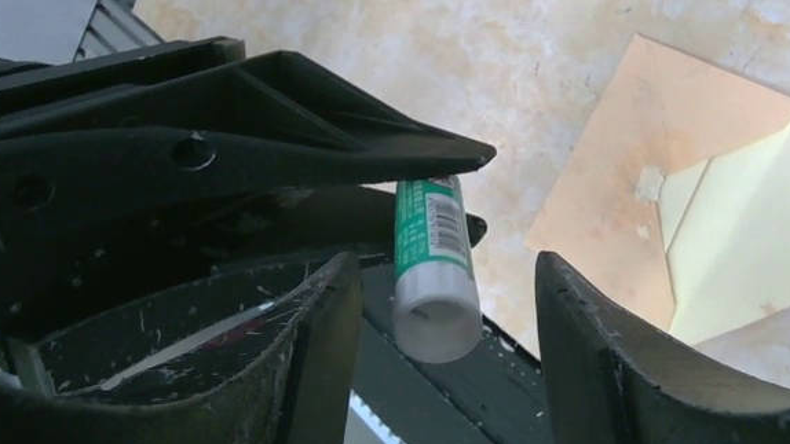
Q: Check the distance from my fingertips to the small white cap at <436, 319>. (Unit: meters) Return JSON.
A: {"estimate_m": 0.023}
